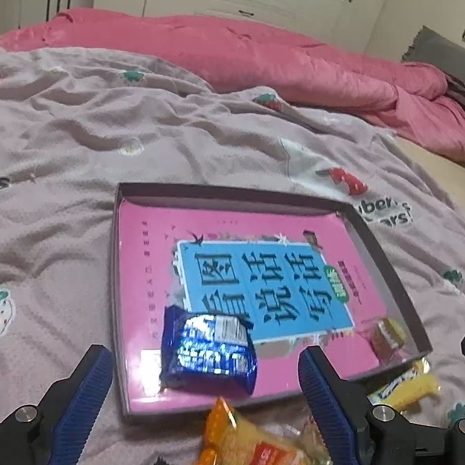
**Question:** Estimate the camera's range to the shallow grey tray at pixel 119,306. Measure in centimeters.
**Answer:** roughly 24.0 centimeters

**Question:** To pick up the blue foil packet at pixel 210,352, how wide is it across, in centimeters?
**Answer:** roughly 7.1 centimeters

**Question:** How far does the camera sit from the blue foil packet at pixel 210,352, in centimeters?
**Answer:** roughly 21.8 centimeters

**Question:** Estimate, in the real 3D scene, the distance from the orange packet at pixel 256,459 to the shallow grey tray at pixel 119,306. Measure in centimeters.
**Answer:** roughly 15.1 centimeters

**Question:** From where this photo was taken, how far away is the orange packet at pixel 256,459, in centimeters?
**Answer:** roughly 16.6 centimeters

